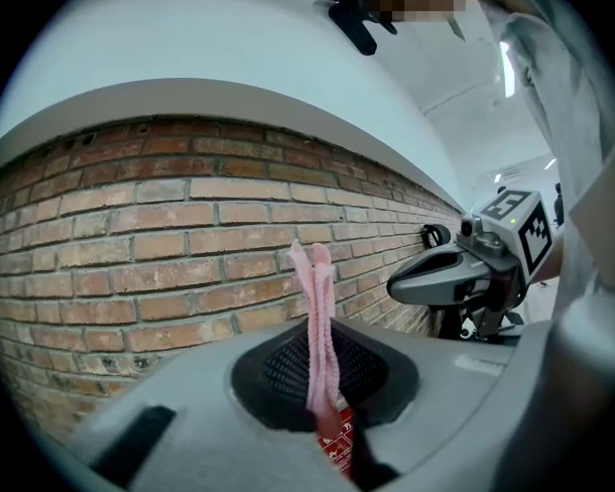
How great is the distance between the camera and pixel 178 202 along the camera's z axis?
260 millimetres

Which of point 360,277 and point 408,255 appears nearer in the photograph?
point 360,277

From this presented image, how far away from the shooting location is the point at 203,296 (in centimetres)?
26.7

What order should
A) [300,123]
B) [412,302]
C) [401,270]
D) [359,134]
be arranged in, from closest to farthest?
[412,302], [401,270], [300,123], [359,134]

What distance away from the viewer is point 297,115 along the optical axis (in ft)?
1.020

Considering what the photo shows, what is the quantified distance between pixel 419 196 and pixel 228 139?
1153mm

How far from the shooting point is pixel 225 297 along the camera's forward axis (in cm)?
28.8

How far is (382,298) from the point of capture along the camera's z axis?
536 mm

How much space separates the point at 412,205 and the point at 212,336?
108.9 cm

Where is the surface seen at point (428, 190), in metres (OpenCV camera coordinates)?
(0.908, -0.422, 0.911)

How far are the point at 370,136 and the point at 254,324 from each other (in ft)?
2.031

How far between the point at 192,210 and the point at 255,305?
0.247 metres

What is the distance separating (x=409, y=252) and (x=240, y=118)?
0.880m

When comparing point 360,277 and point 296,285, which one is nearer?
point 296,285

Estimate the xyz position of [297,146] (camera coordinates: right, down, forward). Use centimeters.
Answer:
(-3.2, -30.7, 42.1)

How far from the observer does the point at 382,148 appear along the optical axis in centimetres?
46.3

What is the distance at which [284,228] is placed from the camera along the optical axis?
14.68 inches

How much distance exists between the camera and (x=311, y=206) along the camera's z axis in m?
0.421

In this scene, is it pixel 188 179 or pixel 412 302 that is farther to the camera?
pixel 188 179

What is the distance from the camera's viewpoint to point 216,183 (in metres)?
0.302

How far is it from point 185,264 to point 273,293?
19.9cm

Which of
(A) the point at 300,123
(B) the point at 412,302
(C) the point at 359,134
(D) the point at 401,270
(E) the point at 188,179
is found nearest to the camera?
(B) the point at 412,302

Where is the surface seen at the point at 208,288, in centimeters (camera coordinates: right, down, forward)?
(-20.1, 8.7, 27.4)
